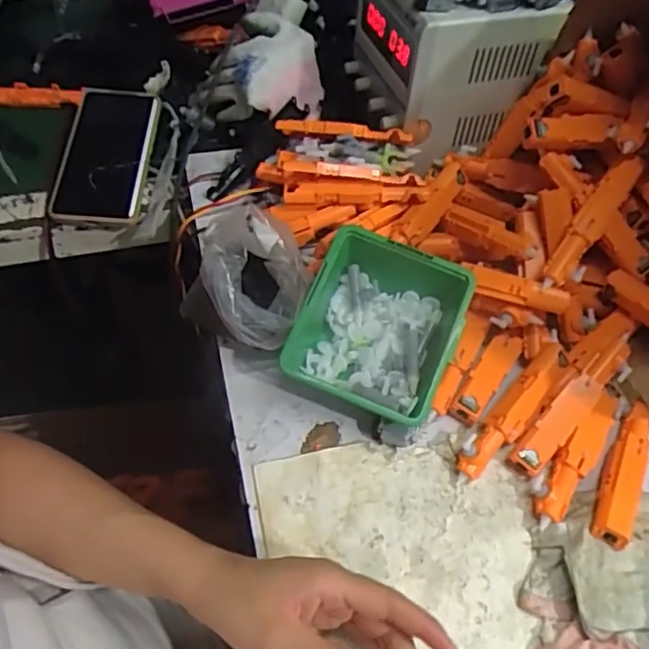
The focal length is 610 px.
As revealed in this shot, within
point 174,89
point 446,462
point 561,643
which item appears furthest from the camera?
point 174,89

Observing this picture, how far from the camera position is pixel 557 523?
1.346 feet

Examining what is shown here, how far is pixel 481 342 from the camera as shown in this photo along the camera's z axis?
0.473 metres

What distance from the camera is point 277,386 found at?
460mm

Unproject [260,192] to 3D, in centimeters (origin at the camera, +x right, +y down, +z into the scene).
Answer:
(-5.5, -11.4, 52.6)

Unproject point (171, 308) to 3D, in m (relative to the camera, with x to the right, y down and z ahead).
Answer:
(-0.245, -0.026, 0.979)

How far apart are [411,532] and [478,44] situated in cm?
36.4

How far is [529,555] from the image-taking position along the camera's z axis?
40.9 cm

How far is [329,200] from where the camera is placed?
49.7 cm

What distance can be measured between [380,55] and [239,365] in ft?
0.962

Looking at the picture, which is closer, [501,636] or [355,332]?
[501,636]

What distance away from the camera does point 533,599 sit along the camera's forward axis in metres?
0.390

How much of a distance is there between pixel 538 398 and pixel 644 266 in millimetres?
135

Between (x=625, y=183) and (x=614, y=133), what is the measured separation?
1.60 inches

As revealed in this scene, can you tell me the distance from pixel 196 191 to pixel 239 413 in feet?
0.704

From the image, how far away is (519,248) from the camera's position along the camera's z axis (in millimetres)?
457

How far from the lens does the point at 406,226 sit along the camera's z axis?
500mm

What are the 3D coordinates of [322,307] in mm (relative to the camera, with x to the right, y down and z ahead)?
(-2, -14, 473)

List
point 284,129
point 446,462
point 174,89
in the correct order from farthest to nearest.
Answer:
point 174,89 > point 284,129 > point 446,462

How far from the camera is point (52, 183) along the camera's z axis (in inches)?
22.35

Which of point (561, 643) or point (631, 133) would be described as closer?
point (561, 643)

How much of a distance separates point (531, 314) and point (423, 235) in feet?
0.362
